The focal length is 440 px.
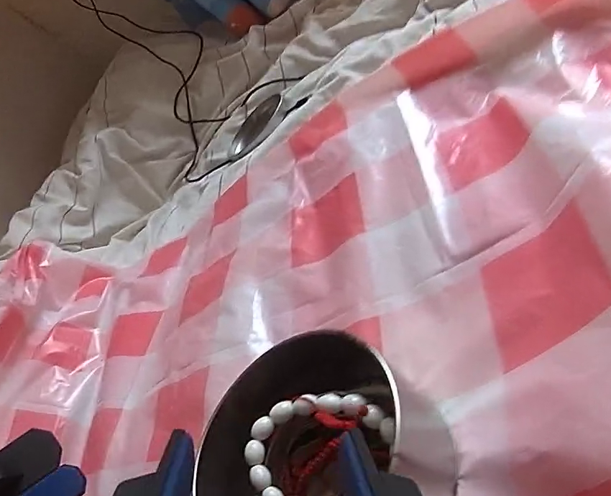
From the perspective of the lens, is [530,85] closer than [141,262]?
Yes

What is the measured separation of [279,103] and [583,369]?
1.572 ft

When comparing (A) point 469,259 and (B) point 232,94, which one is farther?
(B) point 232,94

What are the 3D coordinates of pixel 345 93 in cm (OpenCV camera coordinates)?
(3.4, -13.0, 35.3)

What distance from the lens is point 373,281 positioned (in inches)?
9.23

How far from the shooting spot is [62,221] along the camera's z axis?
1.892ft

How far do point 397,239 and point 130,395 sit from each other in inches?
9.53

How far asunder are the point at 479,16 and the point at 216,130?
1.536ft

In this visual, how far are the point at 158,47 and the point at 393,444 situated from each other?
0.817 meters

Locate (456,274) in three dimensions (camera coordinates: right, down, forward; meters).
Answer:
(0.071, 0.011, 0.199)

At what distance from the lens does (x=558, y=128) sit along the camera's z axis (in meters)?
0.187

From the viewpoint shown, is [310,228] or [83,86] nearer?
[310,228]

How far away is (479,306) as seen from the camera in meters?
0.180

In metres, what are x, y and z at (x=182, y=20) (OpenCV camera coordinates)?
(-0.239, -0.490, 0.819)

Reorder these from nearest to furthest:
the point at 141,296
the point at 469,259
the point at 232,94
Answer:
the point at 469,259 → the point at 141,296 → the point at 232,94

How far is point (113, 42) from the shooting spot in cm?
98.1

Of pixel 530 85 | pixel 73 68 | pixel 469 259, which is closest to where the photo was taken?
pixel 469 259

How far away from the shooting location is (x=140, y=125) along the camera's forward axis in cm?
69.2

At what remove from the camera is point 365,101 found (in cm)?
33.4

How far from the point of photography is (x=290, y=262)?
286mm

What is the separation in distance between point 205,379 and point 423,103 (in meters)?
0.234

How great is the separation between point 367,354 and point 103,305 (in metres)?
0.394

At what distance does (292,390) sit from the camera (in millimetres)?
185
